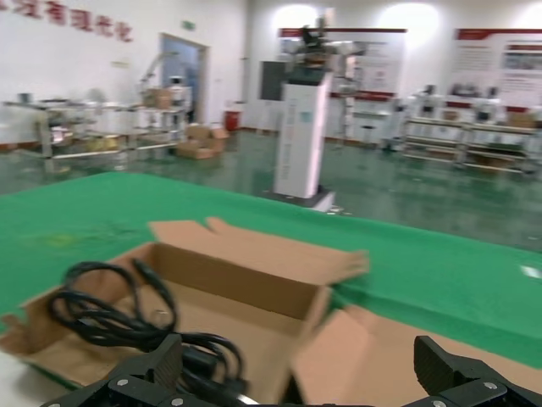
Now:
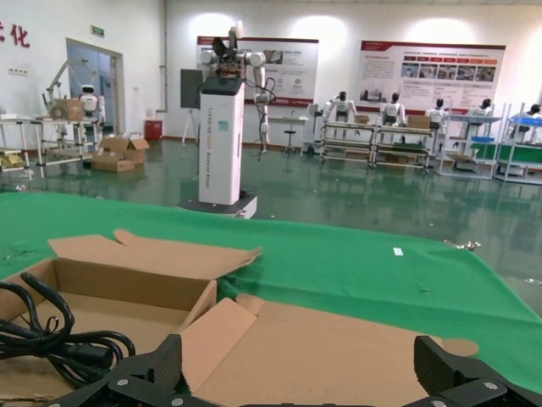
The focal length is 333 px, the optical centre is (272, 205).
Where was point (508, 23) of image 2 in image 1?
out of view
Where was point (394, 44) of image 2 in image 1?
[496, 32]
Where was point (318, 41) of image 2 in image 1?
[407, 31]
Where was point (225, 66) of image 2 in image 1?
[310, 56]
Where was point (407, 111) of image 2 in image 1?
[506, 108]
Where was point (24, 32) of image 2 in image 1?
[127, 28]
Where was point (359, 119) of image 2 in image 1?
[447, 116]
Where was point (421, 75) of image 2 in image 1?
[527, 67]
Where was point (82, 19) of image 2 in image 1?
[176, 16]
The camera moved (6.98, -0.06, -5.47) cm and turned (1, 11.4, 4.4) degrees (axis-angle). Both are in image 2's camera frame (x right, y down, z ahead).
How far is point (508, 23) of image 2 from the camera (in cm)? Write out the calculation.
Match in image 1: out of view, so can't triangulate
Depth by eye ~ 560.6 cm
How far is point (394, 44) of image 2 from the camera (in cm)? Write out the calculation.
Match in image 1: (496, 32)
Lens distortion: small
With the camera's turn undone = (496, 32) rotated by (-1, -11.4, -4.4) degrees = (397, 43)
Shift in x = 397 - 394 = 3 px, too small to triangulate
Depth by eye ~ 600.2 cm
